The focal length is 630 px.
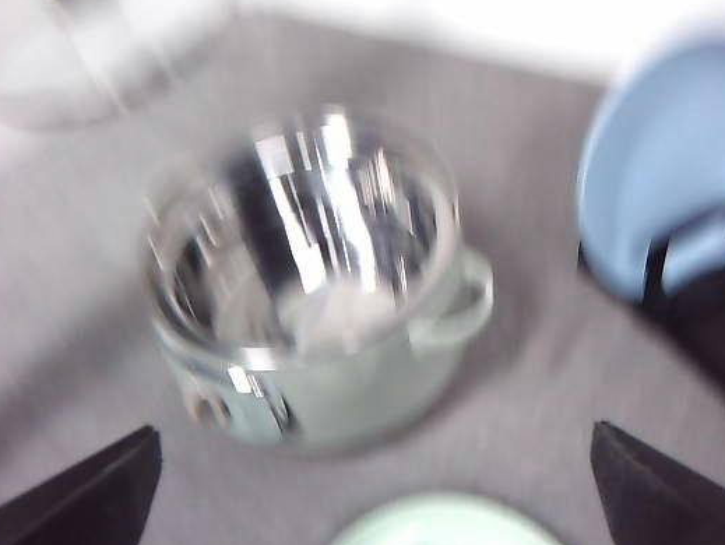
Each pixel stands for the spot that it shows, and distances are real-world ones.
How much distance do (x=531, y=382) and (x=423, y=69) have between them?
1.612 ft

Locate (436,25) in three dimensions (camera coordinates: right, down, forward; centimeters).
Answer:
(10.1, -33.6, 87.4)

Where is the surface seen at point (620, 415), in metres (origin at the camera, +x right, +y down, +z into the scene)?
(0.197, 0.109, 0.476)

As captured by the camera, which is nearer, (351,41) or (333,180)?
(333,180)

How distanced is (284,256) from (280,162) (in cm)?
8.4

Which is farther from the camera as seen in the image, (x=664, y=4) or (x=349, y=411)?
(x=664, y=4)

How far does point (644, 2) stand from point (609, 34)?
5.5 cm

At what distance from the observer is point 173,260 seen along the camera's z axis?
0.50 m

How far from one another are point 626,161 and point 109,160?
2.040 feet

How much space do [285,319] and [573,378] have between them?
250 millimetres

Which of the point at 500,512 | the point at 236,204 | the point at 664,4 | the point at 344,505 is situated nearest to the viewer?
the point at 500,512

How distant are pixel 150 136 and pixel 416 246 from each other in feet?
1.58

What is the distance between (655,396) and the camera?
0.48 metres

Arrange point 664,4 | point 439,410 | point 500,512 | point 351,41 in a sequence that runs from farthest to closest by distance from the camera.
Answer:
point 351,41 > point 664,4 > point 439,410 > point 500,512

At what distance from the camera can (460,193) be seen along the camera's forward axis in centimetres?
67.4

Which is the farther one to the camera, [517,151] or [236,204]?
[517,151]

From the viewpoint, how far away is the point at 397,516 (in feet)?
1.40

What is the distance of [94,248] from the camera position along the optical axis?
0.71 meters

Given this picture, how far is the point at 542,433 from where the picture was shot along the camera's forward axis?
0.47 meters

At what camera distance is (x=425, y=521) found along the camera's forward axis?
1.403ft

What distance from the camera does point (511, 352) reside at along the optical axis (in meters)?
0.53

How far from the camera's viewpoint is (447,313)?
1.404ft

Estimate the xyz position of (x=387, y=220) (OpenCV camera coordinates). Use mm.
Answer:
(21, -45, 538)
